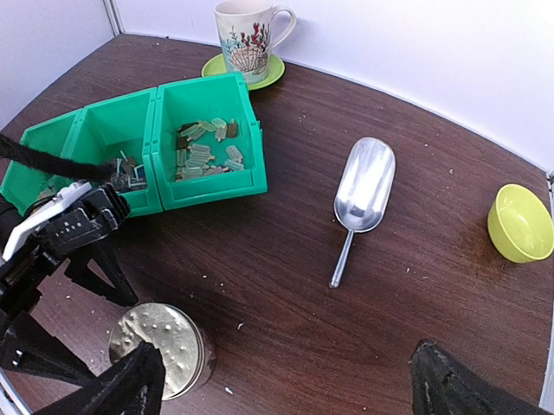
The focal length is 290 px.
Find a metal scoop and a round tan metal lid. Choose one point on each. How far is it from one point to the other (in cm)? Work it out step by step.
Metal scoop: at (366, 181), depth ≈ 31.3 cm
Round tan metal lid: at (157, 323), depth ≈ 21.2 cm
Difference in the image plane ≈ 23.0 cm
Depth difference = 31.3 − 21.2 = 10.1 cm
Distance = √(difference in the image plane² + depth difference²) = √(23.0² + 10.1²) = 25.1 cm
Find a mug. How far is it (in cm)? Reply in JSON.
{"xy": [243, 21], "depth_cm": 37.4}
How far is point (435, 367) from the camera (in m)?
0.074
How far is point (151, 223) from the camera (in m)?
0.340
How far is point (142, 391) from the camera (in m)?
0.078
